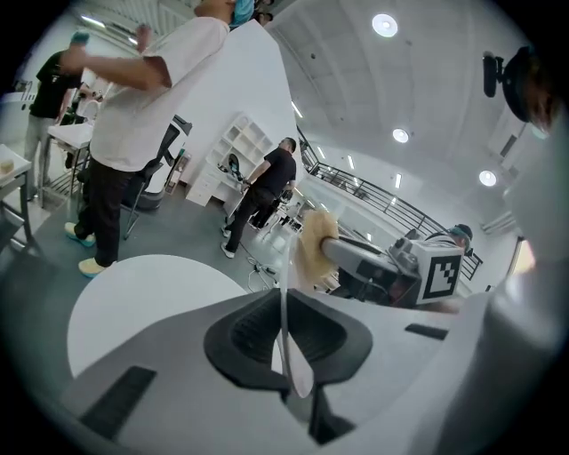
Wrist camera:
Along the camera's viewing axis, the scrubber at pixel column 314, row 251 is 0.19 metres out.
In this photo, of the surface at column 327, row 267 and the surface at column 398, row 301, the one closer to the camera is the surface at column 398, row 301.
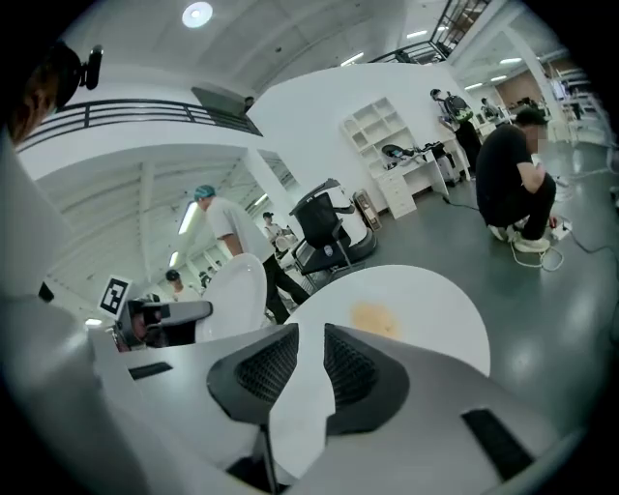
Along the camera's viewing axis, the sponge at pixel column 373, row 317 is 0.25 metres out.
In this photo, of the surface at column 368, row 169 and the surface at column 334, row 314, the one closer to the camera is the surface at column 334, row 314.
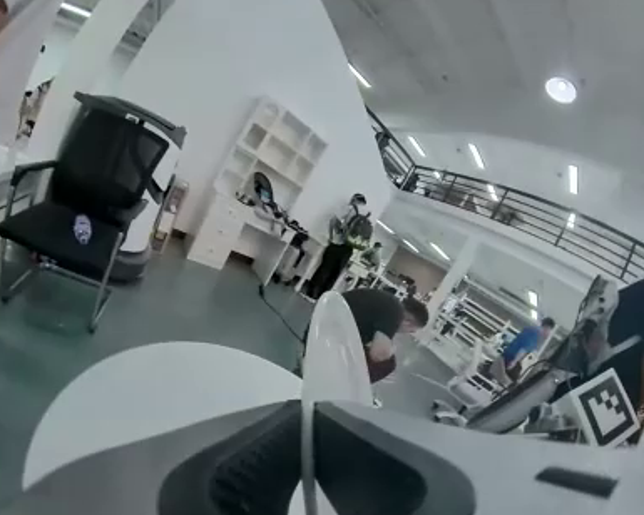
Along the camera's viewing axis, the surface at column 512, row 254 is 4.23 metres out.
In this photo, of the surface at column 459, row 392 and the surface at column 377, row 163, the one closer to the camera is the surface at column 459, row 392.
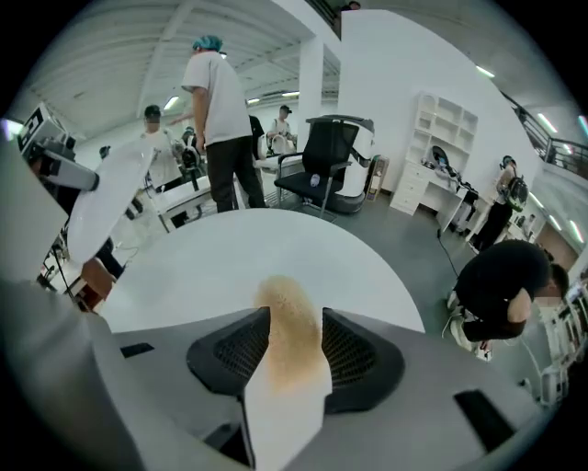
Along the camera's viewing axis, the surface at column 236, row 217 is 0.29 metres out.
In this photo, of the surface at column 347, row 263 and the surface at column 275, row 213, the one closer to the camera is the surface at column 347, row 263.
